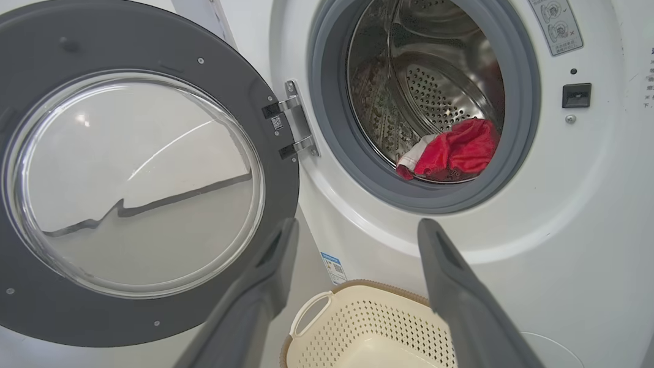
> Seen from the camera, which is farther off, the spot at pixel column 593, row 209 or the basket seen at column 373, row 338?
The basket seen at column 373, row 338
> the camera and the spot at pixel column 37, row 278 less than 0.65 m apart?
Yep
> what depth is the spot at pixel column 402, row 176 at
Approx. 49.0 cm
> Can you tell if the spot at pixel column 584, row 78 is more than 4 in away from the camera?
Yep
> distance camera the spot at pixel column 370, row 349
Approx. 57.6 cm
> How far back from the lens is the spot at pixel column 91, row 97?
Approx. 35.6 cm
